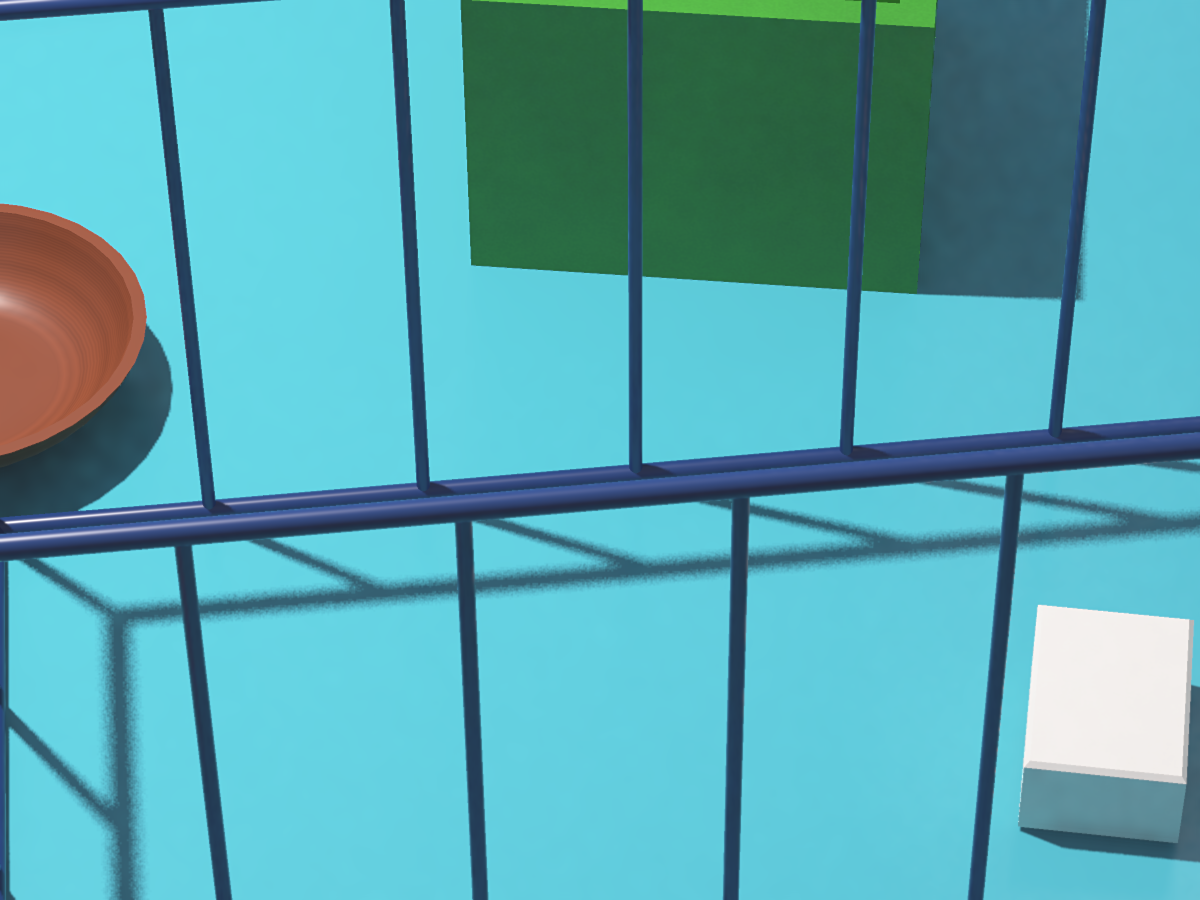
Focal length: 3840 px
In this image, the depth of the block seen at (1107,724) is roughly seventy-seven centimetres.
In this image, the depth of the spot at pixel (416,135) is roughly ninety-four centimetres.
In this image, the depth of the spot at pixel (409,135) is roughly seventy-eight centimetres.
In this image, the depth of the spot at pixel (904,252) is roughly eighty-nine centimetres.
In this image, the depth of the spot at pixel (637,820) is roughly seventy-eight centimetres.
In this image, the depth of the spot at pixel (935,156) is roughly ninety-three centimetres.
